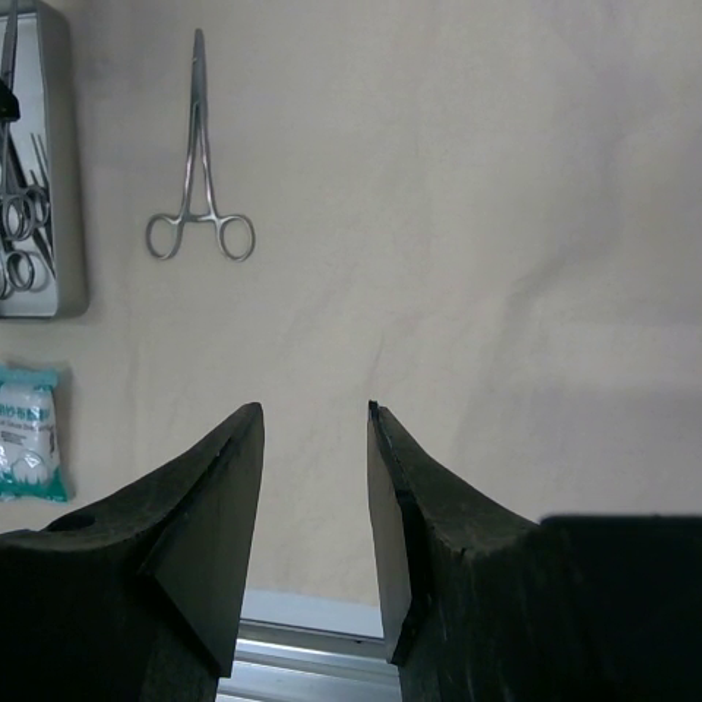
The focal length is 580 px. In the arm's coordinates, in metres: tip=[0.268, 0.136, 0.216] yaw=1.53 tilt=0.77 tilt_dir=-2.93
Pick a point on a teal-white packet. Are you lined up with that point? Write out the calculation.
Teal-white packet: at (21, 435)
Going straight down, the gripper lands at: (407, 334)
Offset right in the image ≈ -0.259 m
Offset up in the image ≈ -0.073 m
Image right, in the arm's axes = (cos(yaw), sin(yaw)) = (cos(1.53), sin(1.53)) = (0.041, 0.999)
Image up, in the arm's axes = (-sin(yaw), cos(yaw)) = (-0.999, 0.041)
Move = offset right * image right + offset up * image up = -0.259 * (0.041, 0.999) + (-0.073) * (-0.999, 0.041) = (0.062, -0.262) m
Target = tip + move = (0.268, 0.136) + (0.062, -0.262) = (0.330, -0.126) m
Distance to move = sqrt(0.062^2 + (-0.262)^2) = 0.269 m
Lined up (within 0.02 m)? 0.269 >= 0.02, so no
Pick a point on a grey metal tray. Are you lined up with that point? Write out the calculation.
Grey metal tray: at (44, 88)
Going straight down, the gripper lands at: (407, 334)
Offset right in the image ≈ -0.227 m
Offset up in the image ≈ 0.152 m
Image right, in the arm's axes = (cos(yaw), sin(yaw)) = (cos(1.53), sin(1.53)) = (0.041, 0.999)
Image up, in the arm's axes = (-sin(yaw), cos(yaw)) = (-0.999, 0.041)
Move = offset right * image right + offset up * image up = -0.227 * (0.041, 0.999) + 0.152 * (-0.999, 0.041) = (-0.161, -0.221) m
Target = tip + move = (0.268, 0.136) + (-0.161, -0.221) = (0.107, -0.085) m
Distance to move = sqrt((-0.161)^2 + (-0.221)^2) = 0.273 m
Lined up (within 0.02 m)? 0.273 >= 0.02, so no
